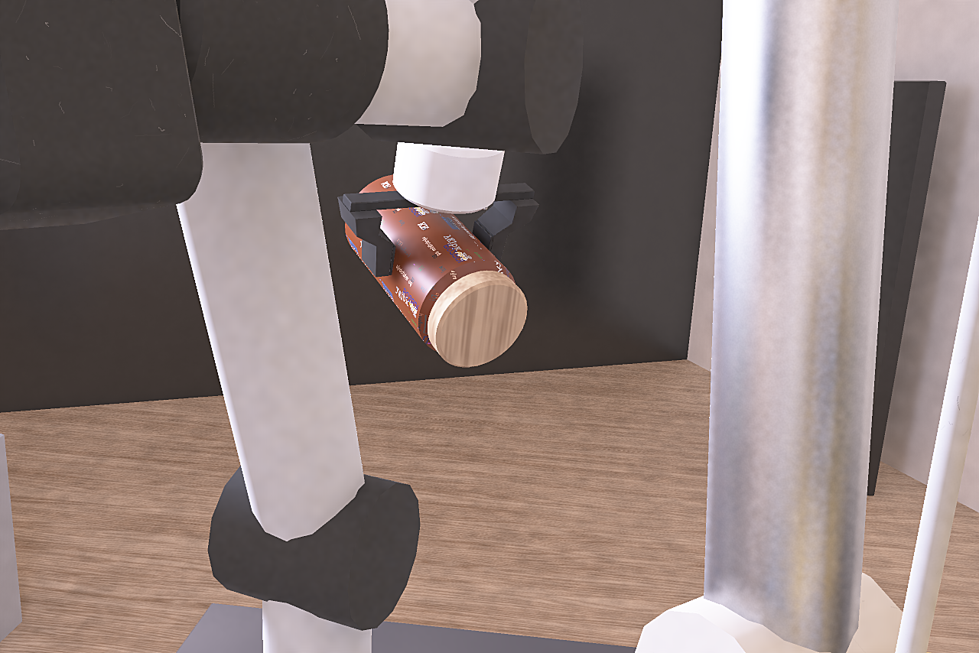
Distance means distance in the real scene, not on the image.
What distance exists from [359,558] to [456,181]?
0.864 ft

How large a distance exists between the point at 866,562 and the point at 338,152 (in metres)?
2.277

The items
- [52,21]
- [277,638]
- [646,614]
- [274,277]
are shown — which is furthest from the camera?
[646,614]

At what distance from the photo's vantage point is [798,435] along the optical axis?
34.0 cm

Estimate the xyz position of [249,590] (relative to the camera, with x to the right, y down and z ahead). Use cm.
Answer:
(-9.0, 10.0, 34.3)

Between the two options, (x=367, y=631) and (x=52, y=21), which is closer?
(x=52, y=21)

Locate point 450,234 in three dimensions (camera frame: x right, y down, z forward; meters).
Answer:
(-0.024, -0.057, 0.560)

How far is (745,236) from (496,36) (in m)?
0.133

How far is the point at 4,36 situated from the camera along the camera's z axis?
14.1cm

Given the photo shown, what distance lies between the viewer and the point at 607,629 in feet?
7.026

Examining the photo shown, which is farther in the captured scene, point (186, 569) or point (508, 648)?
point (186, 569)

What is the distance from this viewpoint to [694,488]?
2.918 m

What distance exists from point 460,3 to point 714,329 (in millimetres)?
171

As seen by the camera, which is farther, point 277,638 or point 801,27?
point 277,638

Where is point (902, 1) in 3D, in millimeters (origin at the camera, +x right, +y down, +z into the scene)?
(1371, -1079, 3026)

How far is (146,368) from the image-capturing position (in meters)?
3.395

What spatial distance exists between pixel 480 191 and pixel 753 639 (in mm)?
293

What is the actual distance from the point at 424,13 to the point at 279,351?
0.372ft

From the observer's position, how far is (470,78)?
0.261 meters

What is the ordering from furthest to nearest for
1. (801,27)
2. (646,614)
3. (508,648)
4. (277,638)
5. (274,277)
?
(646,614) > (508,648) > (277,638) > (801,27) > (274,277)

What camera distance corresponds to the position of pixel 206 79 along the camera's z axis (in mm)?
180

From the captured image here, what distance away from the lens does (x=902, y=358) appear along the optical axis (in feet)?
10.178

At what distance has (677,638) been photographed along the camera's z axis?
37.4 cm
